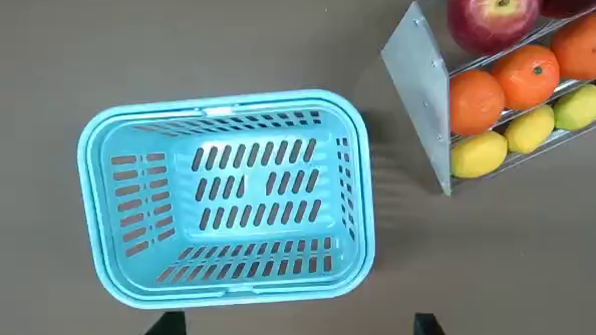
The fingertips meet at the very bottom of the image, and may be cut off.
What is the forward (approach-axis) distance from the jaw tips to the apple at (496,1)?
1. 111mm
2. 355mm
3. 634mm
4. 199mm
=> 4.
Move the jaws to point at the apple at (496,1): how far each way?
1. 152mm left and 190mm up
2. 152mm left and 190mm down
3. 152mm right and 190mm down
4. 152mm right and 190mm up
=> 4.
